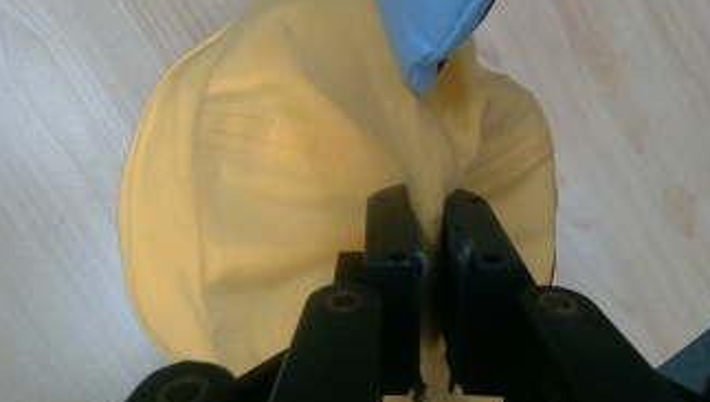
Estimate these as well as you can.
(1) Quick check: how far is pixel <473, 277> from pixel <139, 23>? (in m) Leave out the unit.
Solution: 0.250
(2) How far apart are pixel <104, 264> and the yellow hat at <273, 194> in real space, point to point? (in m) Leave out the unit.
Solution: 0.170
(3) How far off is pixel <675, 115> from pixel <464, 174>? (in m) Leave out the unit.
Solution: 0.256
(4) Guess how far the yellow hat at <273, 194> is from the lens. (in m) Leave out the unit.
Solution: 0.133
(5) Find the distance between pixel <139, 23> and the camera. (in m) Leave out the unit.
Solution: 0.259
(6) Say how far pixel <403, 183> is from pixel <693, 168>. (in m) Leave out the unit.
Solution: 0.289
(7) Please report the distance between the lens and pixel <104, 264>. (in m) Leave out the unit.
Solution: 0.258
